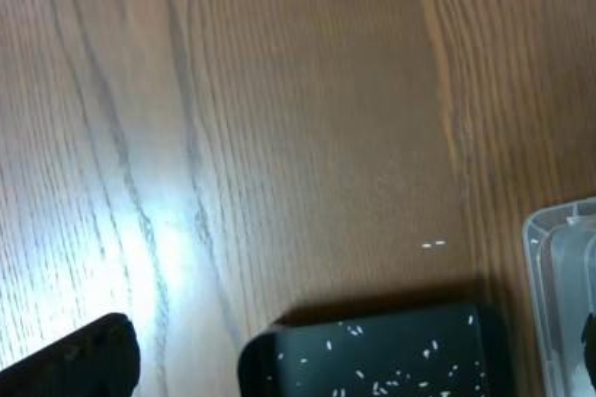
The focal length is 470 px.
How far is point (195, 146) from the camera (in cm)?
35.9
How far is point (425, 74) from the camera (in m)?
0.37
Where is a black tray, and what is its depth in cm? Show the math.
Position in the image: (381, 343)
Endpoints: (239, 368), (509, 366)
Size in pixels = √((509 − 239)² + (368 − 366)²) = 270 px
Physical size ≈ 20.7 cm
Depth = focal length × physical size / size in pixels = 470 × 20.7 / 270 = 36.0 cm
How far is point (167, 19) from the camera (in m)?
0.36
